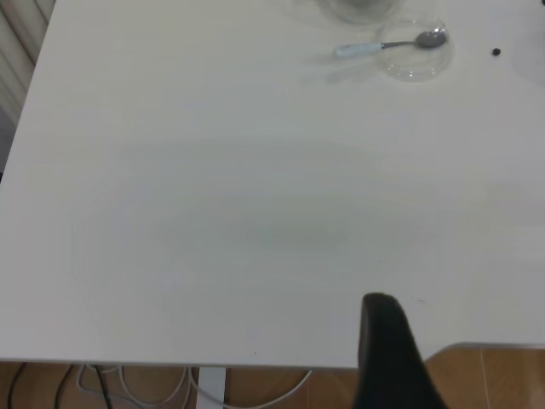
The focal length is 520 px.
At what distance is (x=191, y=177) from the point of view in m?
0.520

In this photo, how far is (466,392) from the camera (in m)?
1.307

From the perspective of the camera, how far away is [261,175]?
0.519m

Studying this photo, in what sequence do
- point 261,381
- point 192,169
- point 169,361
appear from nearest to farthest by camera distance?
1. point 169,361
2. point 192,169
3. point 261,381

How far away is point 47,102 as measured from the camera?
56.5 centimetres

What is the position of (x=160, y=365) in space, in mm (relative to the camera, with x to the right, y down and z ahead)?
(-101, 133, 450)

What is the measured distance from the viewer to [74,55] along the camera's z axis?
59.1 centimetres

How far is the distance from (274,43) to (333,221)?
23.0cm

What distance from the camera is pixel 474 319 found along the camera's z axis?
0.453 m

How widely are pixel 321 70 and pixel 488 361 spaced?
105.5cm

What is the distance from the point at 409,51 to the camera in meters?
0.582

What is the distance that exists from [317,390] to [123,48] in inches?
40.17

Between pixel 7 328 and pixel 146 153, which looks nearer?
pixel 7 328

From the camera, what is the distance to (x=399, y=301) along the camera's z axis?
0.461 m

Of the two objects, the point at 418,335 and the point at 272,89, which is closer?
the point at 418,335

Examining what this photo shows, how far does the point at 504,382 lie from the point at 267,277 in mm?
1086

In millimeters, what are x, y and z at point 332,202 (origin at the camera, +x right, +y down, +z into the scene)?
(53, -8, 505)

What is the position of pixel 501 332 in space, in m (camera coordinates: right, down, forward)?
(0.190, 0.104, 0.447)

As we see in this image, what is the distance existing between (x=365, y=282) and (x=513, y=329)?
128mm

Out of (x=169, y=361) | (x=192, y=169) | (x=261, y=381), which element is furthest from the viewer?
(x=261, y=381)

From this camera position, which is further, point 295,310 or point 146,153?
point 146,153

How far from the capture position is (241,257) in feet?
1.582

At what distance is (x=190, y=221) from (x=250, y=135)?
11.2 cm
